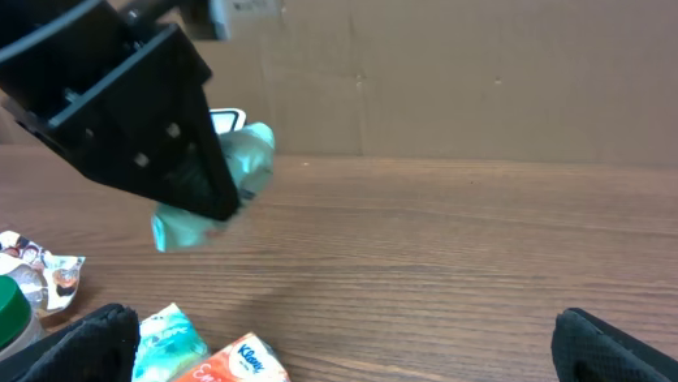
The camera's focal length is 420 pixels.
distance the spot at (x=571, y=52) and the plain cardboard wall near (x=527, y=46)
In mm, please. 53 millimeters.
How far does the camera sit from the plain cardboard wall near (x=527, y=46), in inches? 20.2 inches.
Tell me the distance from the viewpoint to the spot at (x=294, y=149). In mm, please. 690 millimeters.
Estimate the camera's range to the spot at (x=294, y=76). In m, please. 0.630 meters.
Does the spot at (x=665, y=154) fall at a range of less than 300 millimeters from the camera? No.
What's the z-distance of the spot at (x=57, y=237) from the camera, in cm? 51.3 centimeters.
